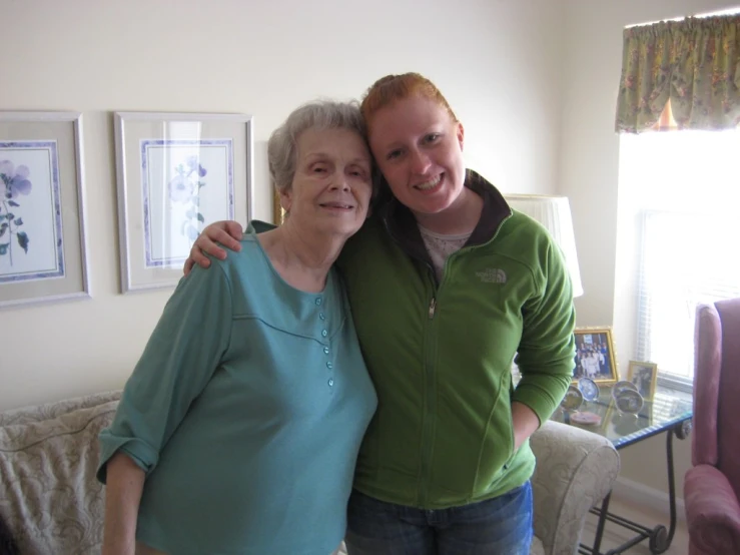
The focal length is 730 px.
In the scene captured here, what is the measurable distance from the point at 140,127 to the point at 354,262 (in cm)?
111

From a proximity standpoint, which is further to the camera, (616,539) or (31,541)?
(616,539)

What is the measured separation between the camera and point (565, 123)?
349 cm

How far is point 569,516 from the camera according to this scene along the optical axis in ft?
6.86

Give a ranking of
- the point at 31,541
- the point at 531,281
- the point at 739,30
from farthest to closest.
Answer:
the point at 739,30
the point at 31,541
the point at 531,281

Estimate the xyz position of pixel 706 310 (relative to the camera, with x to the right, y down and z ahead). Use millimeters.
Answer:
(1089, 105, 2375)

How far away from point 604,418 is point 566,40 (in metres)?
1.80

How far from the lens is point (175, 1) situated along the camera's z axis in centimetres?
224

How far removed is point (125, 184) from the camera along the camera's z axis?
220 centimetres

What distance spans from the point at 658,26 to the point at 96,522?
8.68 feet

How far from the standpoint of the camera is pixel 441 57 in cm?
301

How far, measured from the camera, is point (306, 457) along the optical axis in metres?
1.23

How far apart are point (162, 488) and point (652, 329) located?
8.92ft

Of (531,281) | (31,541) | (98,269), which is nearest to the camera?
(531,281)

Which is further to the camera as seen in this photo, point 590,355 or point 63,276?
point 590,355

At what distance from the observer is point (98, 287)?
2223mm

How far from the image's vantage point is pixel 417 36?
2.92 metres

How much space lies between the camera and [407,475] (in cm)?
135

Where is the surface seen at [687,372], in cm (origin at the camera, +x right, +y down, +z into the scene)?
(141, 42, 326)

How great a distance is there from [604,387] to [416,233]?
182 centimetres

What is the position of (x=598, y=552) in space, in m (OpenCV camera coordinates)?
(0.82, 0.99, 2.64)

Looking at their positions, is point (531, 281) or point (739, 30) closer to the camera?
point (531, 281)

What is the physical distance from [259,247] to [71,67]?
1.16 m
